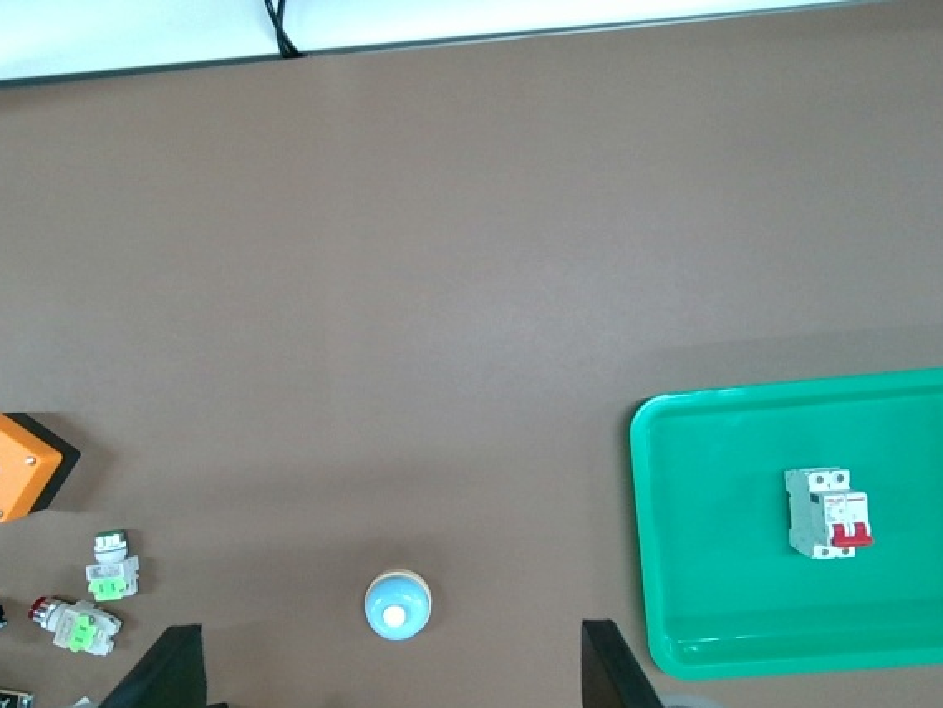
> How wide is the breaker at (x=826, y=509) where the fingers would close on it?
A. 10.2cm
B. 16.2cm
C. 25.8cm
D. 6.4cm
D
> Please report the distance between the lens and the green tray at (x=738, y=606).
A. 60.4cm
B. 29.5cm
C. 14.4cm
A
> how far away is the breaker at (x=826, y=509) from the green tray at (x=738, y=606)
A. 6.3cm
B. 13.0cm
B
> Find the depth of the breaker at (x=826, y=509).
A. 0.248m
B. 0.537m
B
